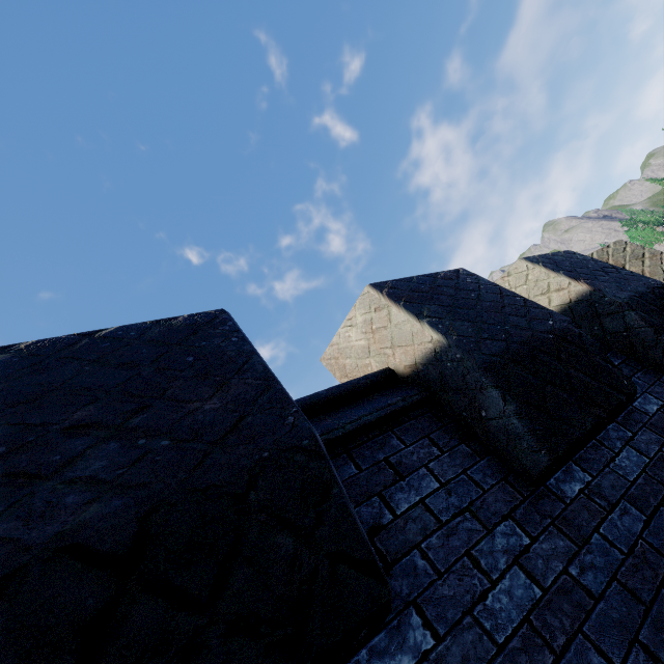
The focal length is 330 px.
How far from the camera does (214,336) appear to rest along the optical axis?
6.33 feet

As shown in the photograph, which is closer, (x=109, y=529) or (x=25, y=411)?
(x=109, y=529)

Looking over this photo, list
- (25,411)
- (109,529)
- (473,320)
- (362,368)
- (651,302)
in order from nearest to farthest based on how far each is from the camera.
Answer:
1. (109,529)
2. (25,411)
3. (473,320)
4. (362,368)
5. (651,302)

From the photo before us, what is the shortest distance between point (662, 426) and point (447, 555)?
2.30 metres

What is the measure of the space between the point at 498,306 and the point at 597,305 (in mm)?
1650

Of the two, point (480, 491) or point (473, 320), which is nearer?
point (480, 491)

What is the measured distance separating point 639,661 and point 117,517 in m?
2.10

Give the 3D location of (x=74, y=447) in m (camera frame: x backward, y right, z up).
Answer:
(-1.24, -0.96, -0.43)

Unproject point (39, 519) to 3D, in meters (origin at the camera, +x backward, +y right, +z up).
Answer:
(-1.02, -0.90, -0.58)

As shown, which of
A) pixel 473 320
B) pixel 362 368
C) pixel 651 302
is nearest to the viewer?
pixel 473 320

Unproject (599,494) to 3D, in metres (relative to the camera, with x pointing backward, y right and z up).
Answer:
(-2.00, 1.61, -0.98)

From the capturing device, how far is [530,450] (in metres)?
1.92

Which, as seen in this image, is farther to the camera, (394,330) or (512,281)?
(512,281)

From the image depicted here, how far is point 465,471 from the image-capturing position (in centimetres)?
201

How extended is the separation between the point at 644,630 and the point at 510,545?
1.84 feet

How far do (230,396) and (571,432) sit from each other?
6.51 feet

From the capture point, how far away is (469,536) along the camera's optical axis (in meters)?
1.68

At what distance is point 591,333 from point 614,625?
10.0ft

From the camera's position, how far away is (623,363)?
3.35m

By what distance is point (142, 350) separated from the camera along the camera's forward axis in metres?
1.75

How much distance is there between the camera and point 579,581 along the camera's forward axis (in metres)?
1.58

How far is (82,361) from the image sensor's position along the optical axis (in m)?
1.62

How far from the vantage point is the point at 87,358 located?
164cm
